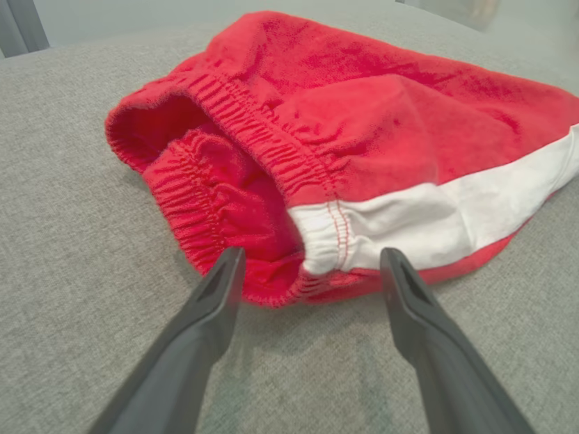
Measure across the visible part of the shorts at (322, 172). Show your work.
Actual size ≈ 21.9 cm
Edge pixels: (108, 114), (523, 227)
Apparent size = √((523 - 108)² + (227 - 114)²) = 430 px
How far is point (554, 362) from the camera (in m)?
0.160
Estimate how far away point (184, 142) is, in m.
0.126
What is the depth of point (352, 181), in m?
0.113
